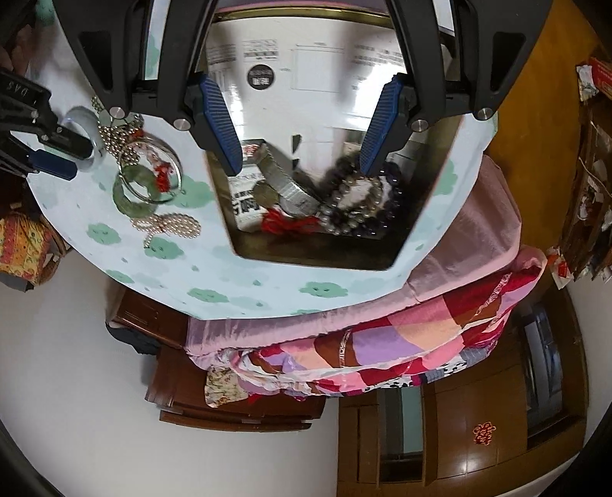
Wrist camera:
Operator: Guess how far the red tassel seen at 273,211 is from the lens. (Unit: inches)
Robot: 8.4 inches
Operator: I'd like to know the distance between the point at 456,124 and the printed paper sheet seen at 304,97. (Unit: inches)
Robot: 3.8 inches
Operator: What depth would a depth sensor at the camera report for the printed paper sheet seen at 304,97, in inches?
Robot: 5.3 inches
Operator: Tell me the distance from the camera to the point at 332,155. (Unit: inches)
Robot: 6.7 inches
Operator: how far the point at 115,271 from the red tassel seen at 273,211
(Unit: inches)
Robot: 13.2 inches
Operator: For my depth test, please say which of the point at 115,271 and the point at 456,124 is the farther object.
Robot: the point at 115,271
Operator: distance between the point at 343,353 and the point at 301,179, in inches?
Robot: 33.2 inches
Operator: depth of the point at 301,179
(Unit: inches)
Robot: 7.5 inches
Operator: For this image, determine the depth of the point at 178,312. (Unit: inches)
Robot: 56.9 inches
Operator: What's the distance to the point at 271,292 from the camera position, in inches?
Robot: 13.6 inches
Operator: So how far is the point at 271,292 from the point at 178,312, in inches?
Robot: 56.6 inches
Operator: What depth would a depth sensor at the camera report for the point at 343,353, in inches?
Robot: 34.4 inches
